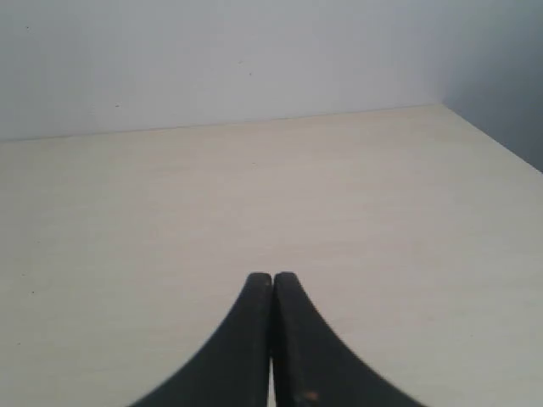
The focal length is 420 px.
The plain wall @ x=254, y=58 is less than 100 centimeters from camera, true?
Yep.
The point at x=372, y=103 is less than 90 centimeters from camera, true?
Yep.
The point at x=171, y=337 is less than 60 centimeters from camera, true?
Yep.
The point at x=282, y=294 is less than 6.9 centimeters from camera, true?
Nope.
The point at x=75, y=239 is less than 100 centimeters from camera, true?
Yep.
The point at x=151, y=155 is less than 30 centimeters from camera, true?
Nope.
